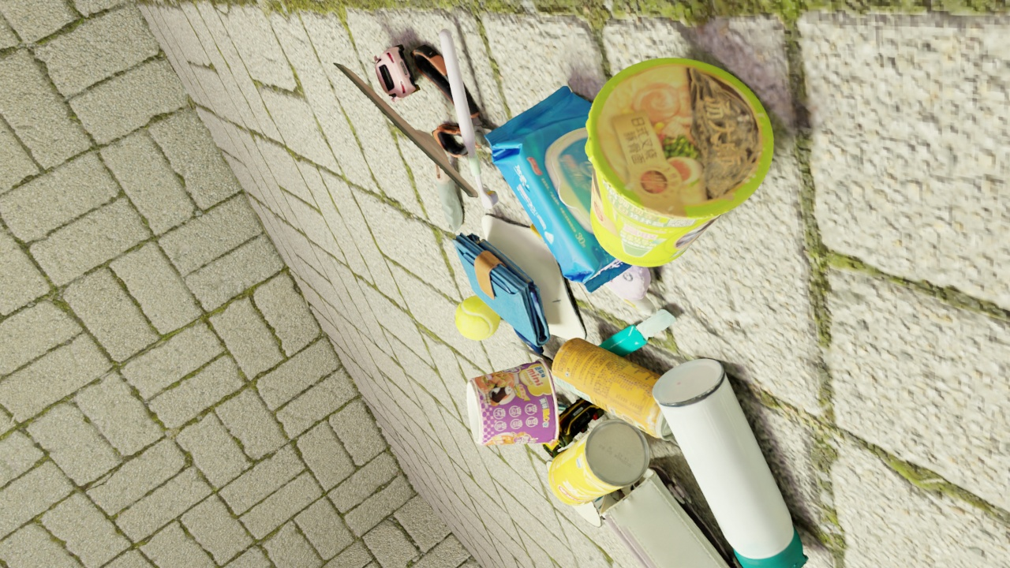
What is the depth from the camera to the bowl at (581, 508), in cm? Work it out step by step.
Edge pixels: (547, 469), (601, 515)
Actual size across the line of sight: about 10.2 cm
Size in the image = sqrt((601 - 547)^2 + (515 - 469)^2) = 71 px
Focal length: about 720 px
Distance from the camera = focal length * actual size / size in the image = 720 * 10.2 / 71 = 103.4 cm
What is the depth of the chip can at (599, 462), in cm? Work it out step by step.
Edge pixels: (548, 482), (646, 440)
Actual size across the line of sight: about 12.3 cm
Size in the image = sqrt((646 - 548)^2 + (482 - 440)^2) = 107 px
Distance from the camera = focal length * actual size / size in the image = 720 * 12.3 / 107 = 82.8 cm
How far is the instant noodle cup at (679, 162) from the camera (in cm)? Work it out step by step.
Edge pixels: (661, 57), (661, 266)
Actual size across the line of sight: about 14.1 cm
Size in the image = 266 - 57 = 209 px
Distance from the camera = focal length * actual size / size in the image = 720 * 14.1 / 209 = 48.6 cm
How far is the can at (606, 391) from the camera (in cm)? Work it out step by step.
Edge pixels: (551, 366), (670, 430)
Actual size across the line of sight: about 14.1 cm
Size in the image = sqrt((670 - 551)^2 + (430 - 366)^2) = 135 px
Distance from the camera = focal length * actual size / size in the image = 720 * 14.1 / 135 = 75.2 cm
